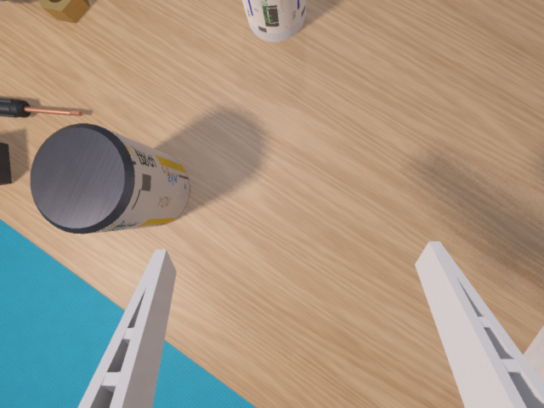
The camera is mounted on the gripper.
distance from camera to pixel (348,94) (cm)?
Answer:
29.5 cm
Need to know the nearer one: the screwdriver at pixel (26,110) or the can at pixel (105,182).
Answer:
The can
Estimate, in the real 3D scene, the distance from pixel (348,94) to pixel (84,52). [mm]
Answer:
275 mm
